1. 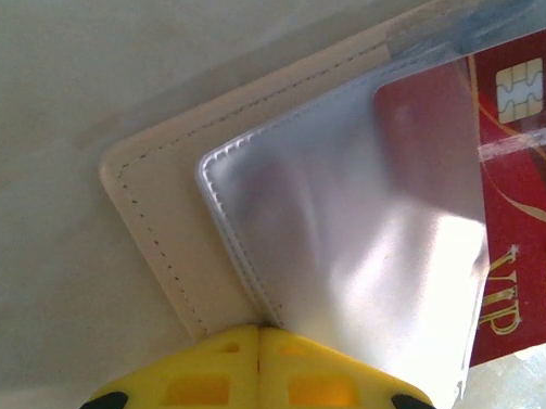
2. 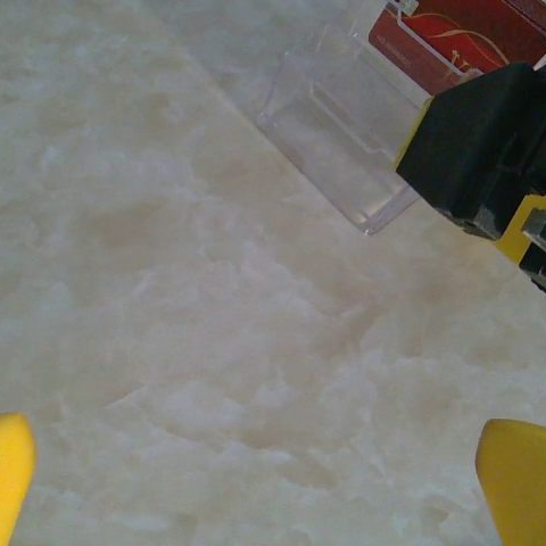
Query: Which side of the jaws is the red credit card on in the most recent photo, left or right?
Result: Right
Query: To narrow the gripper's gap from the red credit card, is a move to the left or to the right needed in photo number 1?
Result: Right
